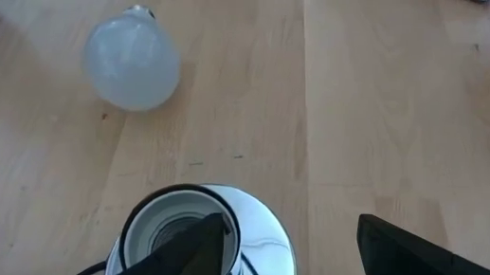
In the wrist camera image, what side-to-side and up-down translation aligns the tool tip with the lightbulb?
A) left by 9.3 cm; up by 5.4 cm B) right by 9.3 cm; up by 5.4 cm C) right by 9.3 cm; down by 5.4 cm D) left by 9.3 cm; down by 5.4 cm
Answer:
A
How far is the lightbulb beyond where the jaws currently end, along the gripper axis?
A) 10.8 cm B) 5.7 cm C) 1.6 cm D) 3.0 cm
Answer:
A
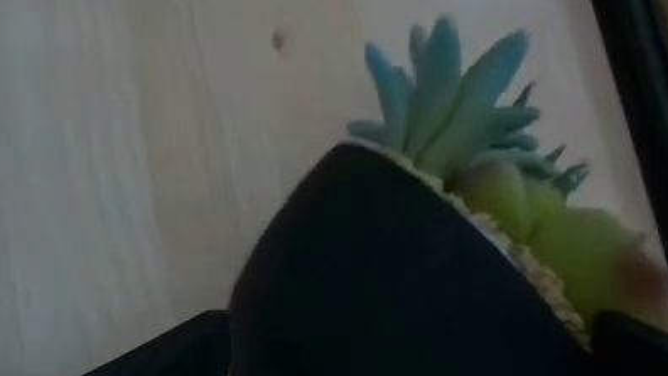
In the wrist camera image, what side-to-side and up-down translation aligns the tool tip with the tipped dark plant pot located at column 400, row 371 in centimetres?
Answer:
left by 0.2 cm; down by 0.1 cm
